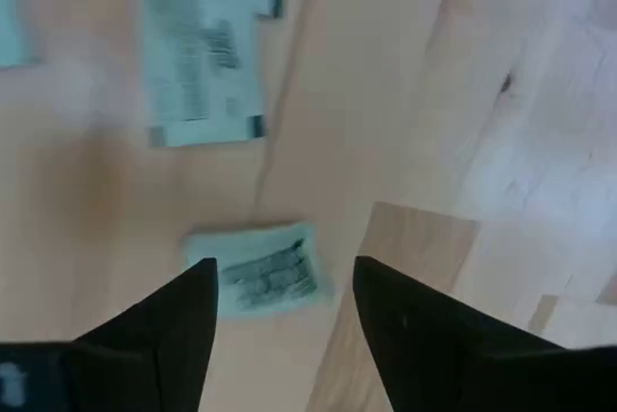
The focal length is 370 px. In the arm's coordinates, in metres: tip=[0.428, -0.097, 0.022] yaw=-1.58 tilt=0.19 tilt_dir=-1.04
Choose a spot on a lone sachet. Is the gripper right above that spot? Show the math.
Lone sachet: at (259, 271)
Where the gripper would land: (275, 248)
Error right in the picture ~ -0.005 m
Error up in the picture ~ -0.008 m
Picture right, in the arm's axes = (cos(yaw), sin(yaw)) = (cos(-1.58), sin(-1.58)) = (-0.009, -1.000)
Picture up, in the arm's axes = (-sin(yaw), cos(yaw)) = (1.000, -0.009)
Move = error right * picture right + error up * picture up = -0.005 * (-0.009, -1.000) + (-0.008) * (1.000, -0.009) = (-0.008, 0.005) m
Goal = tip + move = (0.428, -0.097) + (-0.008, 0.005) = (0.420, -0.092) m
Length of the move = sqrt((-0.008)**2 + 0.005**2) = 0.009 m
Lined up (within 0.02 m)? 0.009 < 0.02, so yes
